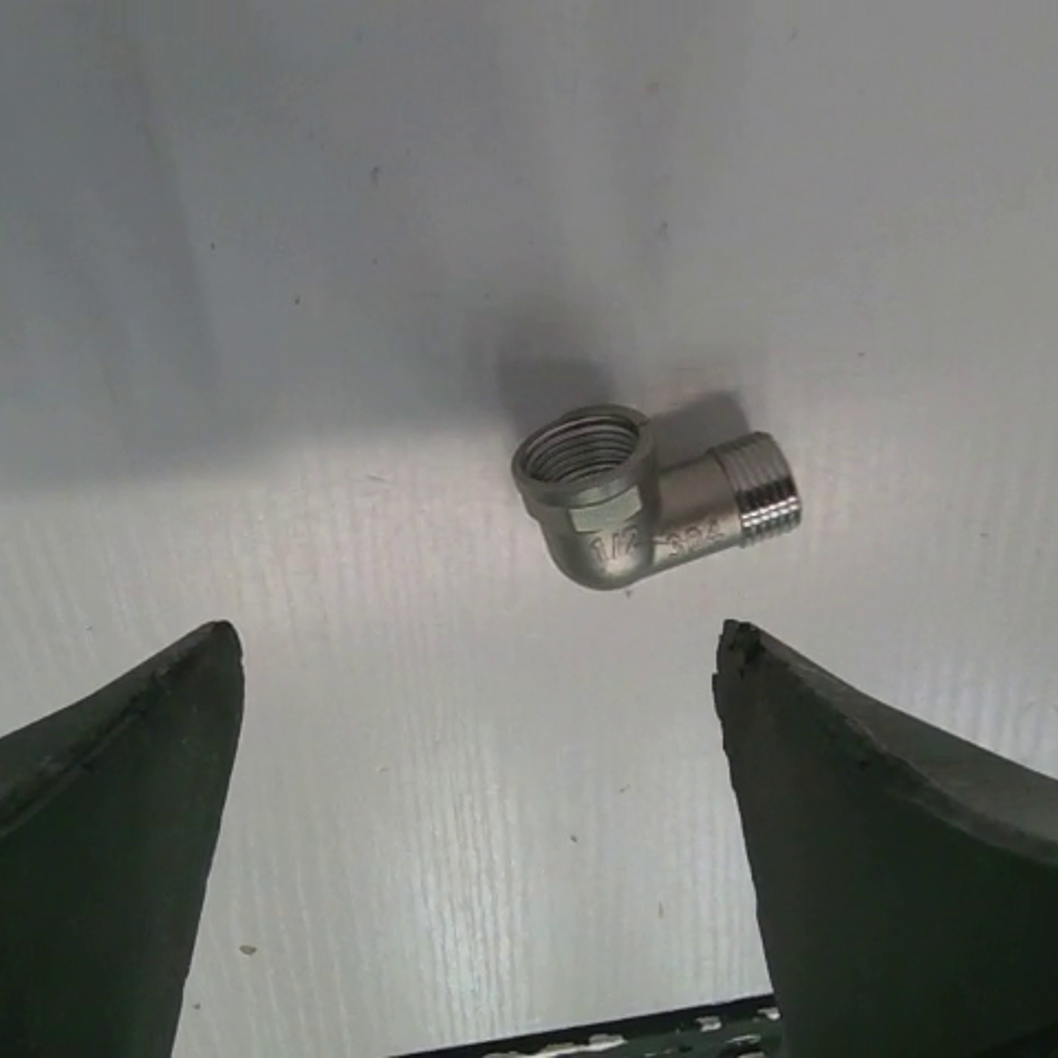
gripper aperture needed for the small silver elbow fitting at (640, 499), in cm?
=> About 3.0 centimetres across.
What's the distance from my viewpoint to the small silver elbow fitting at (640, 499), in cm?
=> Roughly 16.6 centimetres.
